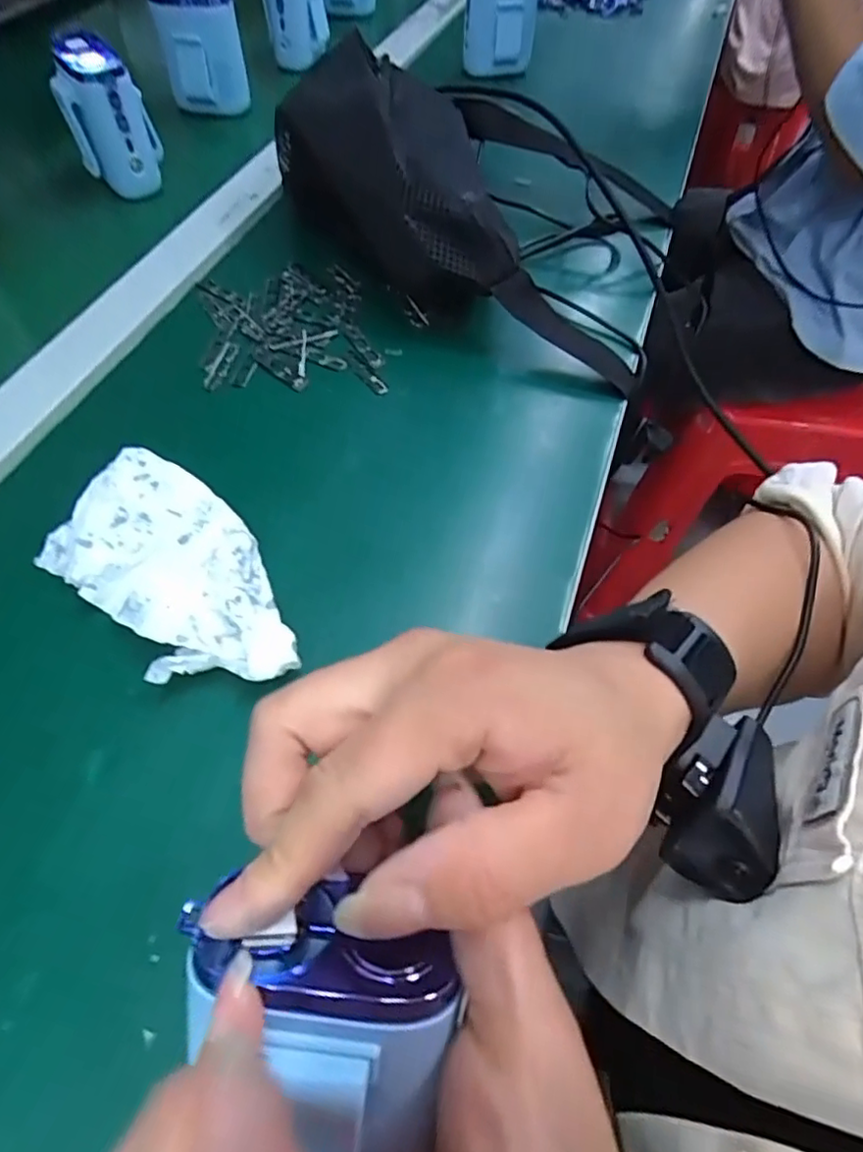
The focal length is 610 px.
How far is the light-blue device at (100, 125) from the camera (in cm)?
45.4
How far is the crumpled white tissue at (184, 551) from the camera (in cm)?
28.7
